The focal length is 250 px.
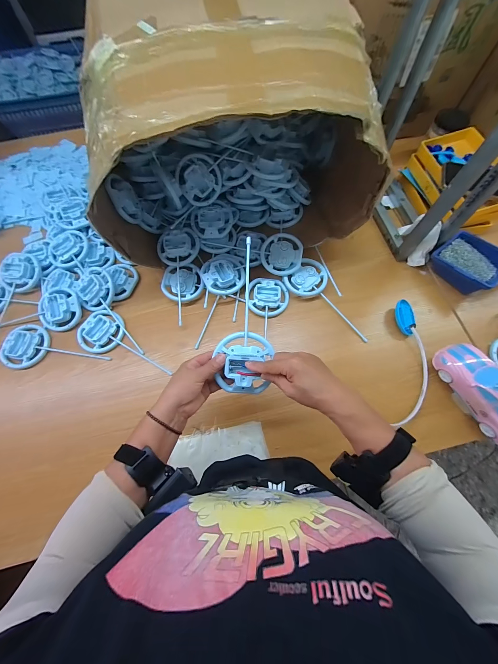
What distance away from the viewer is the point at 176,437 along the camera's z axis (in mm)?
375

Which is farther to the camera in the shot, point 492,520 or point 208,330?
point 492,520

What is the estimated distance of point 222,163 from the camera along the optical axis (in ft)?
1.942

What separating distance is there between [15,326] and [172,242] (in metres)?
0.467

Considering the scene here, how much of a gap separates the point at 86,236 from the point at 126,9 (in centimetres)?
46.4

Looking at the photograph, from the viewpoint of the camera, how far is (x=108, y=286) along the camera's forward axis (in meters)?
0.633

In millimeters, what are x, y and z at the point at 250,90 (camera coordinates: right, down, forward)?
(3, -337, 355)

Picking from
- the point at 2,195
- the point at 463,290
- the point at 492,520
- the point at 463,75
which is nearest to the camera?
the point at 463,290

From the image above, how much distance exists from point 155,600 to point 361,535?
13.5 centimetres

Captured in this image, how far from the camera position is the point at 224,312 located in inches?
25.14

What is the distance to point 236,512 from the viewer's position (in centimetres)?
19.5

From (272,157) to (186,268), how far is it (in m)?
0.315

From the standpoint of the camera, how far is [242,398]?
56.5cm

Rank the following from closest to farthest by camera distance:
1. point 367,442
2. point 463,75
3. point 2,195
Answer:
point 367,442, point 463,75, point 2,195

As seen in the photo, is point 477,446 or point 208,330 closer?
point 208,330

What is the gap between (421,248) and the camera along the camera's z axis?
24.11 inches

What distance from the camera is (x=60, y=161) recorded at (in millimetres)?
840

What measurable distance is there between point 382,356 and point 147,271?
61.2cm

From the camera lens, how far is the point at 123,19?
1.321 ft

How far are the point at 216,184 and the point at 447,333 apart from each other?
640mm

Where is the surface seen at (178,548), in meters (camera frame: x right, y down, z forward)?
(-0.048, 0.146, 0.173)

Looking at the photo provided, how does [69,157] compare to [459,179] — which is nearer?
[459,179]

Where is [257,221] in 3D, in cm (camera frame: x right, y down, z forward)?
(2.3, -29.7, 68.4)
